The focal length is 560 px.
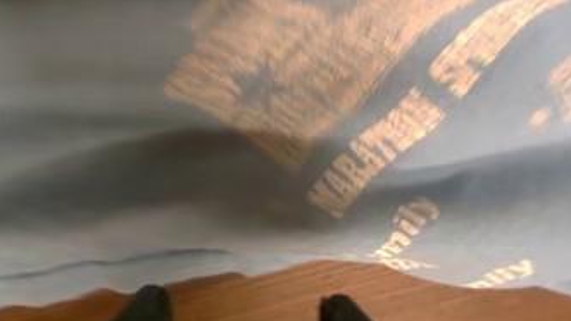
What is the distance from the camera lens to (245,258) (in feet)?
0.701

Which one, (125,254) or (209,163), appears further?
(125,254)

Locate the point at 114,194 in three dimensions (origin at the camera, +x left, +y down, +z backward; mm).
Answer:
(59, 11, -191)

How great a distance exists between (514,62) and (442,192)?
5.2cm

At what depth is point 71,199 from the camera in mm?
191

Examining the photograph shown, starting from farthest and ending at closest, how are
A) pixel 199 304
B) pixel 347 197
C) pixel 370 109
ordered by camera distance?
pixel 199 304
pixel 347 197
pixel 370 109

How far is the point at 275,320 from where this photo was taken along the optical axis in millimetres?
237

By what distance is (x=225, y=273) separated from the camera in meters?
0.218

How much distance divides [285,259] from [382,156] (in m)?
0.057

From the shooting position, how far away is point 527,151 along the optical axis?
19.3 centimetres

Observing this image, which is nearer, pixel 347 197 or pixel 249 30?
pixel 249 30

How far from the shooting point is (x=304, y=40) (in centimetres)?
16.2

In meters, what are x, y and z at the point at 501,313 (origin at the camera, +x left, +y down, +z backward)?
(-0.089, 0.063, -0.243)

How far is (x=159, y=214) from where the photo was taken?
198 mm

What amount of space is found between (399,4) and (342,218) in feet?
0.261

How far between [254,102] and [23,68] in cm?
7.0

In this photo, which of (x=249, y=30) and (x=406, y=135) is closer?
(x=249, y=30)

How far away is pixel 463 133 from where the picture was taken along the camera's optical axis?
186 millimetres

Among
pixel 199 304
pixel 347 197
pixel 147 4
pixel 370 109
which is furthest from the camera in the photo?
pixel 199 304

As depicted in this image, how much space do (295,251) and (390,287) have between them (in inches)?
1.79

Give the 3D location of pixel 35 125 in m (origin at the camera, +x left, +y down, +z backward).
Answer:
(0.080, -0.011, -0.173)

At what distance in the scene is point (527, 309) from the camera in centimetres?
24.4

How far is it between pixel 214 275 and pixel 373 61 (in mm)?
104
